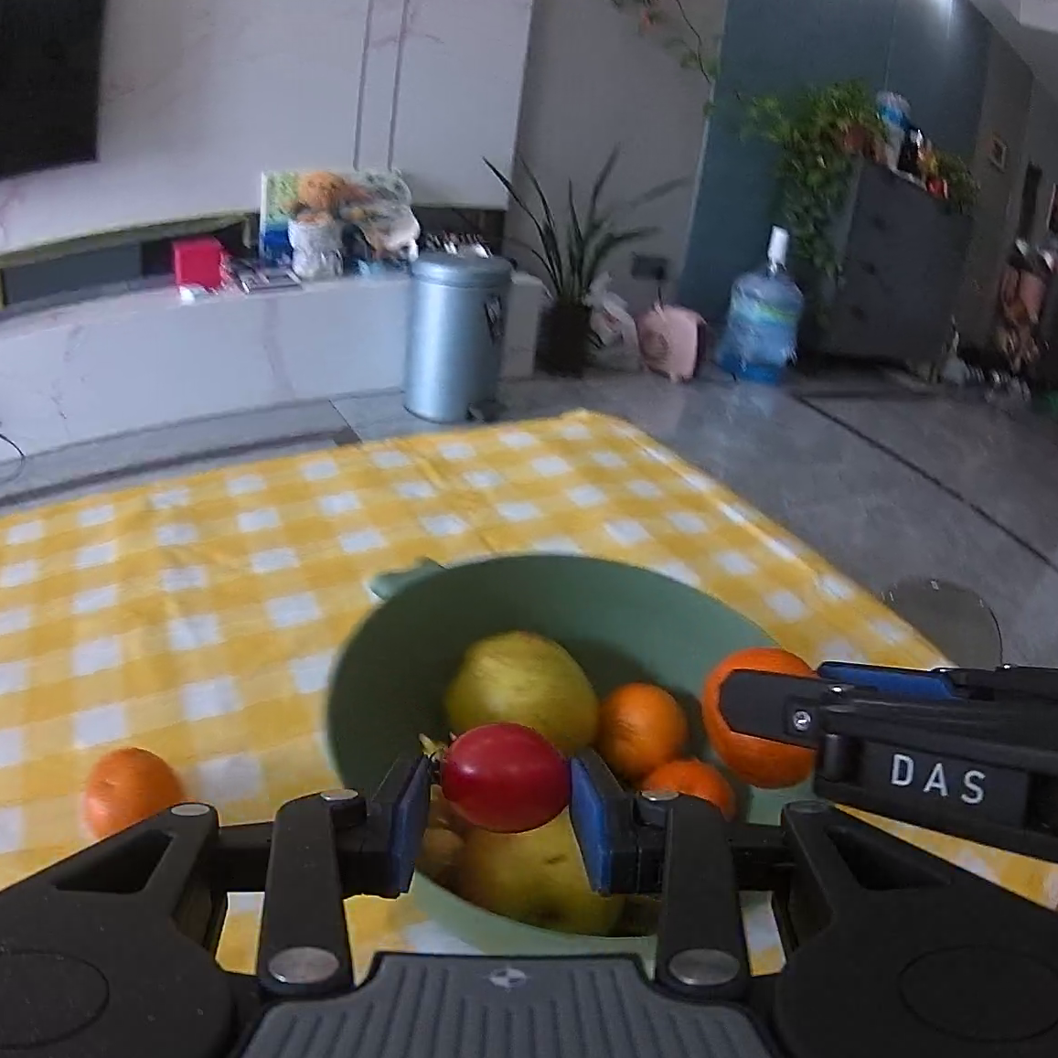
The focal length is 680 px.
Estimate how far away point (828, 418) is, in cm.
217.1
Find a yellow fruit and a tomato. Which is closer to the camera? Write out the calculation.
Yellow fruit: at (515, 678), depth ≈ 29.0 cm
Tomato: at (505, 776), depth ≈ 14.2 cm
Depths: 14.2 < 29.0
Closer: tomato
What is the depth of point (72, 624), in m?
0.364
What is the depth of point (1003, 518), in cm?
174.1
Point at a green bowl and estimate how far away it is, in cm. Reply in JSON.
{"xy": [632, 624], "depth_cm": 33.6}
